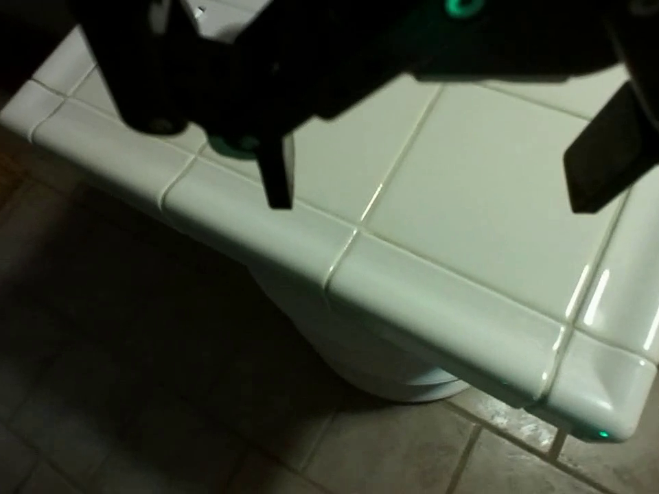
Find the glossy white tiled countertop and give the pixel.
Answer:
(493,165)

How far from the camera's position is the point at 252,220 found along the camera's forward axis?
34.1cm

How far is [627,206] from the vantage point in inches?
12.24

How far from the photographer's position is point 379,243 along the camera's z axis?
325 mm

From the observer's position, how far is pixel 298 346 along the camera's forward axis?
0.99 meters

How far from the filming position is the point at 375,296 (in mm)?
313

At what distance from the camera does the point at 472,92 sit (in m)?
0.35

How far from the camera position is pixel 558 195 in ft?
1.05
